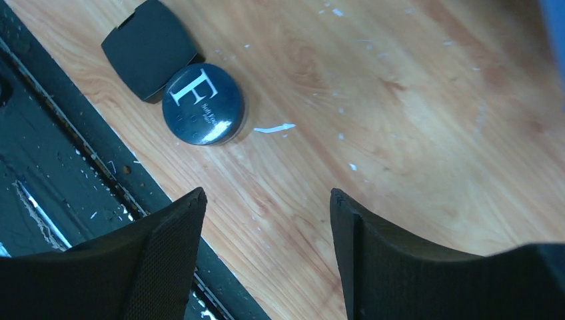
[INFO] the spot at pixel (x=318, y=147) or the spot at pixel (x=46, y=104) in front: the spot at pixel (x=318, y=147)
[INFO] the spot at pixel (x=216, y=168) distance to camera: 9.7 inches
[INFO] which farther the spot at pixel (x=385, y=224) vs the spot at pixel (x=438, y=252): the spot at pixel (x=385, y=224)
